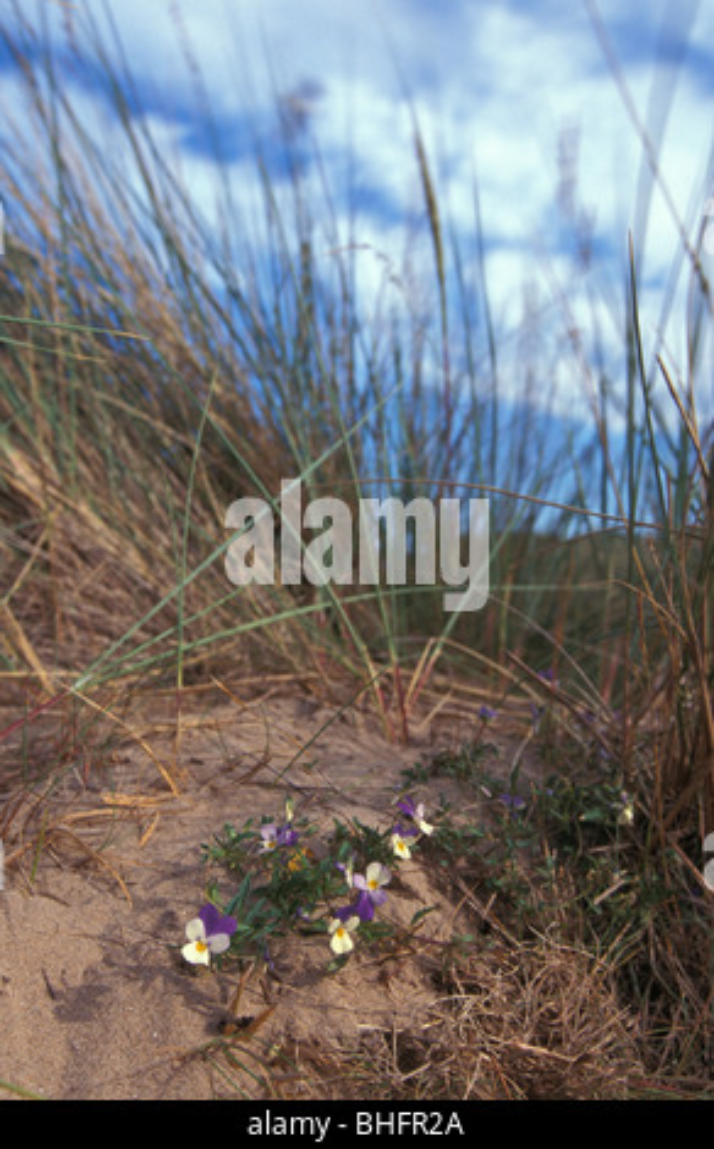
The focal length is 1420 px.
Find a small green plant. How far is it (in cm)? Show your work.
Pixel: (301, 883)
Endpoints: (187, 927), (431, 832)
Apparent size = √((431 − 187)² + (927 − 832)²) = 262 px
Actual size ≈ 10.0 cm
Distance from the camera = focal length × actual size ÷ apparent size = 1420 × 10.0 ÷ 262 = 54.2 cm
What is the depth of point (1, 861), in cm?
57.0
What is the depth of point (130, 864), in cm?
57.0
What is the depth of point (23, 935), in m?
0.537
